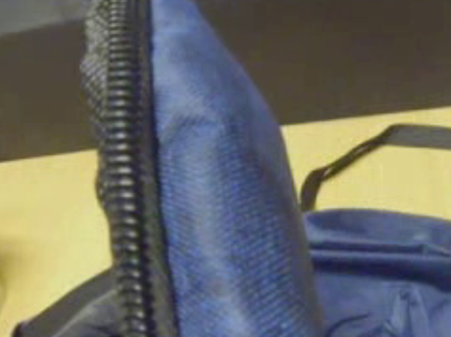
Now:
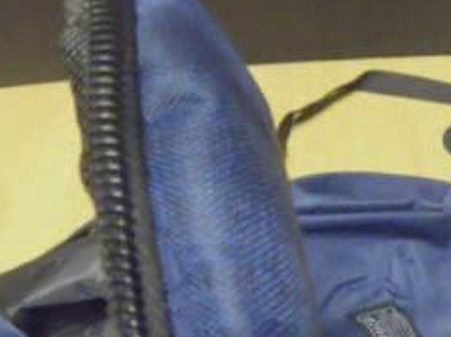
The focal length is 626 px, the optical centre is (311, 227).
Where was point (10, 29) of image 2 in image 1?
[54, 101]
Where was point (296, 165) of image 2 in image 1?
[315, 208]
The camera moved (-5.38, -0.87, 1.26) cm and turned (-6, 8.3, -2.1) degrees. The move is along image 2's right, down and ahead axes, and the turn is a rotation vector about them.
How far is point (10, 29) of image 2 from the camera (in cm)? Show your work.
Same point in image 1: (54, 101)
Lens distortion: too large to triangulate
Estimated depth ≈ 57.6 cm
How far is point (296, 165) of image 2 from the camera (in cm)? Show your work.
Same point in image 1: (315, 208)
Lens distortion: too large to triangulate
Estimated depth ≈ 50.5 cm
